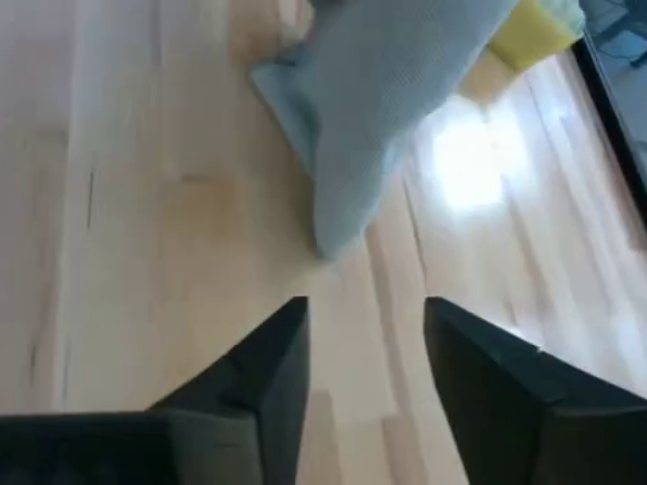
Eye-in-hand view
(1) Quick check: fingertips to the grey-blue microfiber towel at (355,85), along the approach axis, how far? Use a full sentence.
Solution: The axial distance from the jaws to the grey-blue microfiber towel at (355,85) is 16.6 centimetres.
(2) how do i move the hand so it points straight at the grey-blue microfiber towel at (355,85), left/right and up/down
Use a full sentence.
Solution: To face the grey-blue microfiber towel at (355,85) head-on, the hand should translate 0.1 centimetres left and 5.2 centimetres up.
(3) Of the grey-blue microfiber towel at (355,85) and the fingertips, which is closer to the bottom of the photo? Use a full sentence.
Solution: The fingertips are nearer the bottom of the photo than the grey-blue microfiber towel at (355,85).
